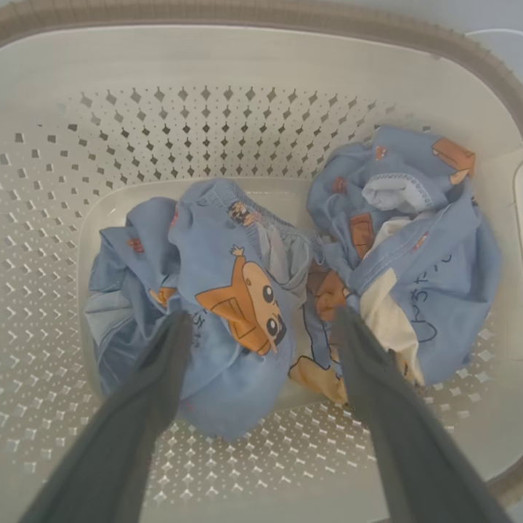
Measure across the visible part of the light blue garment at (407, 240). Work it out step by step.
Real size ≈ 15.6 cm
Edge pixels: (354, 144), (469, 351)
Size in the image = √((469 - 354)² + (351 - 144)²) = 237 px
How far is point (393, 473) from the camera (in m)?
0.067
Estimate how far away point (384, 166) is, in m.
0.223
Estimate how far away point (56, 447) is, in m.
0.167
